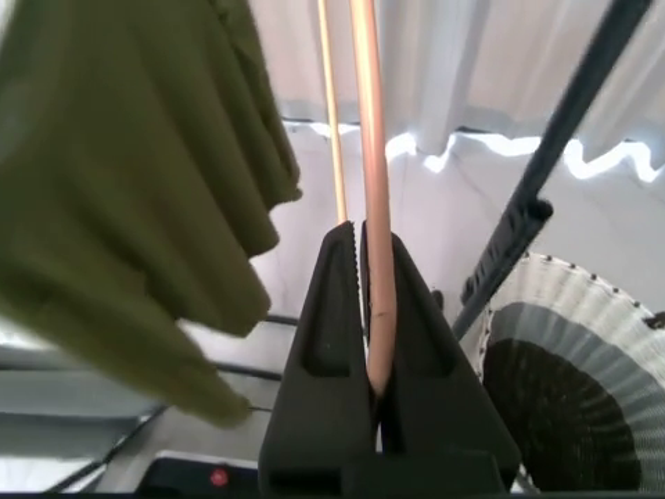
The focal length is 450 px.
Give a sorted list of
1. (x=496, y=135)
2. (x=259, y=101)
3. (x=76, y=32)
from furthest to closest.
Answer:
(x=496, y=135) > (x=259, y=101) > (x=76, y=32)

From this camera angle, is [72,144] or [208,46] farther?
[208,46]

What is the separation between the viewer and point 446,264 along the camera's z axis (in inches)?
48.39

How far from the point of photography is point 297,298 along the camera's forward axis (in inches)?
46.63

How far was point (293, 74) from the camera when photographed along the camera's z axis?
1249 millimetres

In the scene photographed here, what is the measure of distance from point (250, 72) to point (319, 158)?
0.776 meters

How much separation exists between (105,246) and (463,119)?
1146mm

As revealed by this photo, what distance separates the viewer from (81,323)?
39.6 centimetres

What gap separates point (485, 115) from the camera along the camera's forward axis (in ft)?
4.273

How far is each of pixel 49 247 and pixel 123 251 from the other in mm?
93

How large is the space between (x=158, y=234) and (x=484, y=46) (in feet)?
3.104

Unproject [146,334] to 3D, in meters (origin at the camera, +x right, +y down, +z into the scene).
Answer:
(-0.193, 0.088, 0.459)

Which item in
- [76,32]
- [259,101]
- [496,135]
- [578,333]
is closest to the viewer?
[76,32]

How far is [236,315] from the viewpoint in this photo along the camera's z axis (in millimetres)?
690

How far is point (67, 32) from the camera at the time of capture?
1.112 ft

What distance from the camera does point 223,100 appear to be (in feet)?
1.908

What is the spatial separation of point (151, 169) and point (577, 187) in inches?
48.52

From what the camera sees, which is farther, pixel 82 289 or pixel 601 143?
pixel 601 143

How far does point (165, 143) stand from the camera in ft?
1.547

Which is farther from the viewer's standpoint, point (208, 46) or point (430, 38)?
point (430, 38)

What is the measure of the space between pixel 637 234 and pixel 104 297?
4.367ft

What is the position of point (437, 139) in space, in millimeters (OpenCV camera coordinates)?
(309, -327, 1335)

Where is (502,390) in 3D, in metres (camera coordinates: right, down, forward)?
(0.382, 0.317, 1.015)
